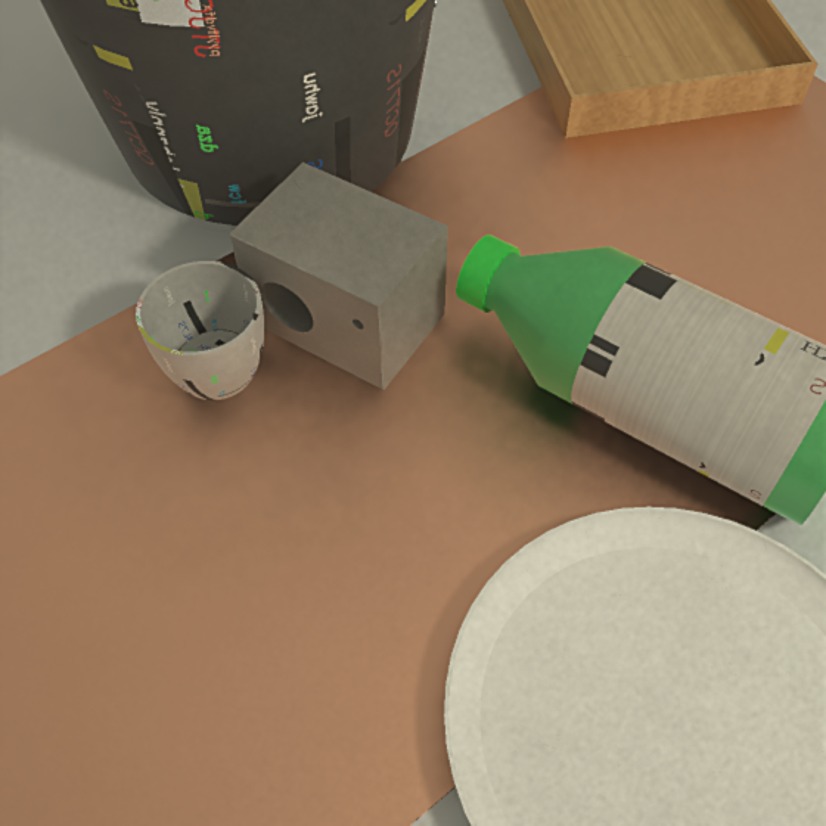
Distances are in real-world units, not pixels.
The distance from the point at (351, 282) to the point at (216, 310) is 7.5 centimeters.
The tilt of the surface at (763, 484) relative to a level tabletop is 88°.
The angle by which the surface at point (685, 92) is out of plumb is 0°.
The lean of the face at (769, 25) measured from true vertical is 0°.
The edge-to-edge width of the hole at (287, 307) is 2.7 centimeters.
